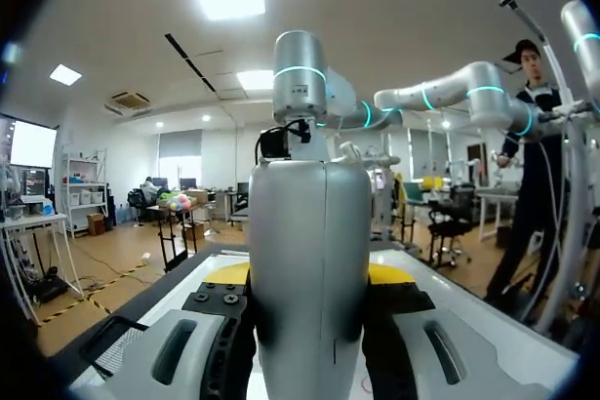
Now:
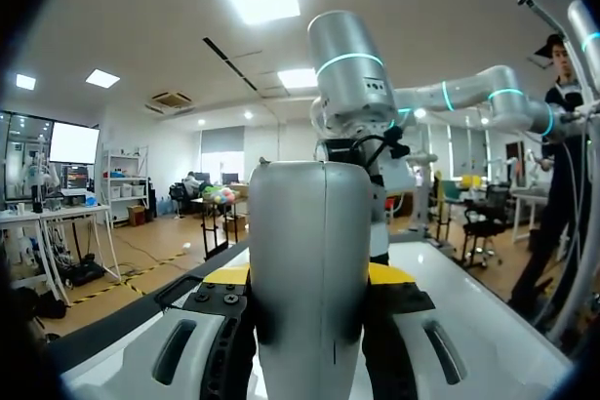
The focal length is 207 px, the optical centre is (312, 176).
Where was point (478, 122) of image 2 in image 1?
[439, 125]
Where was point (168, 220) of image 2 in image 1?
[127, 229]
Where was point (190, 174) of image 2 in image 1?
[148, 179]
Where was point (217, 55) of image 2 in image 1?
[177, 52]
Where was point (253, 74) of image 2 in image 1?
[212, 75]
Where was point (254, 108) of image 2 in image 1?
[212, 111]
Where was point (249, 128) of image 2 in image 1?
[206, 131]
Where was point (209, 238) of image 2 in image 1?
[167, 248]
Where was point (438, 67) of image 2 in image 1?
[401, 71]
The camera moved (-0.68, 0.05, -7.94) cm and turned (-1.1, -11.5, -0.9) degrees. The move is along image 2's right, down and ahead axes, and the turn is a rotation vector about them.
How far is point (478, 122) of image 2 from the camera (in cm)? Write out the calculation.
Match in image 1: (439, 125)
Lens distortion: too large to triangulate
Depth by eye ≈ 389.9 cm
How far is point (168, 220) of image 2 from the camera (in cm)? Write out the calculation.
Match in image 1: (127, 229)
Lens distortion: too large to triangulate
Depth by eye ≈ 370.9 cm
